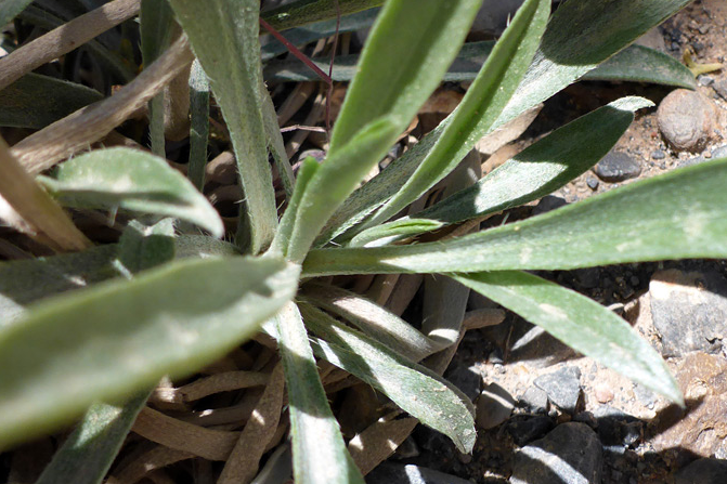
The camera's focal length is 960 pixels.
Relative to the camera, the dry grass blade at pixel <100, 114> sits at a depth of 10.6 centimeters.
